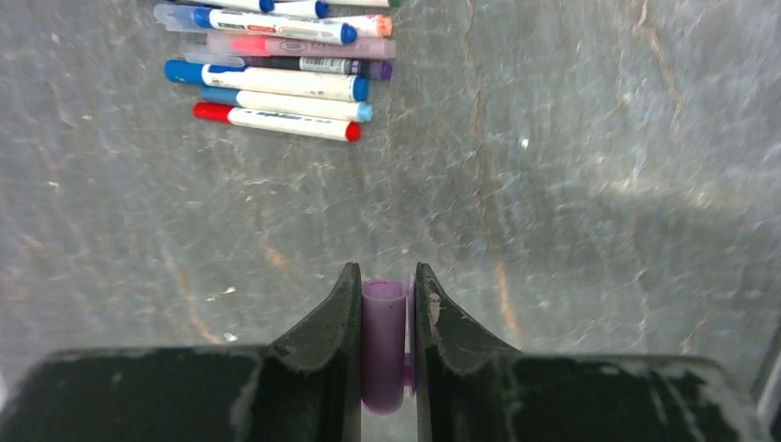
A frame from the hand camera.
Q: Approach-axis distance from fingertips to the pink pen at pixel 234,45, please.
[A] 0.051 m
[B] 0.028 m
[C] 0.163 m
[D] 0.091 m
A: [C]
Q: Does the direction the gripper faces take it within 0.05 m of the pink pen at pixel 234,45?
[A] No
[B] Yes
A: [A]
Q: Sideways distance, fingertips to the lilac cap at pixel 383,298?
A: left 0.002 m
